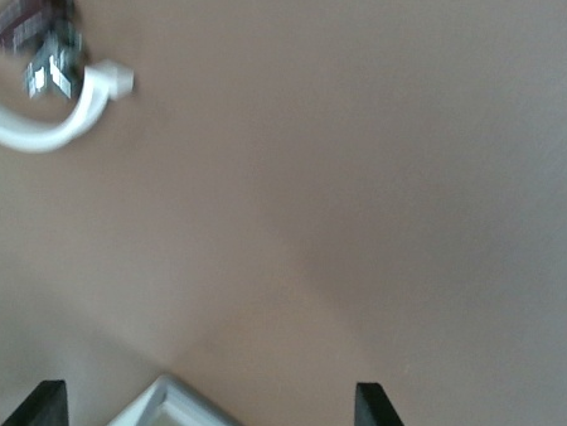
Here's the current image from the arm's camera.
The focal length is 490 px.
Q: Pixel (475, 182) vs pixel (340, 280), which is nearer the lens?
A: Pixel (475, 182)
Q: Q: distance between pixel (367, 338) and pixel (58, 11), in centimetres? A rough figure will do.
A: 34 centimeters
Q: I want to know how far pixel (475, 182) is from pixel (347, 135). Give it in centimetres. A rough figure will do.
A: 9 centimeters
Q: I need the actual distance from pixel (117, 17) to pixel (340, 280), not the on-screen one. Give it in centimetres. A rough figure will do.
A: 25 centimeters
